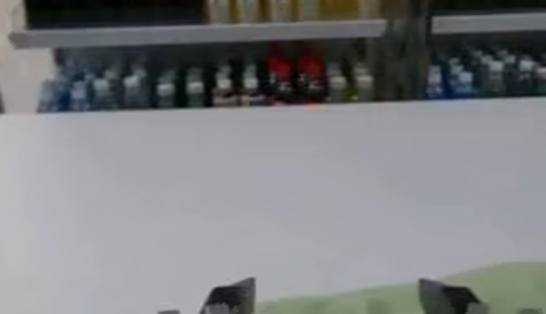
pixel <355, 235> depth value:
378 millimetres
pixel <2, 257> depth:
366 millimetres
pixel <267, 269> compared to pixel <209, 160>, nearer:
Pixel <267, 269>
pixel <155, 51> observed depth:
1593 millimetres
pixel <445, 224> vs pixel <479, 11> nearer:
Pixel <445, 224>
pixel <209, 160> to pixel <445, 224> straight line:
206 millimetres
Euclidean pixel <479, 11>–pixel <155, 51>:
880 millimetres
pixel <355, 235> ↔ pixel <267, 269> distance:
69 millimetres
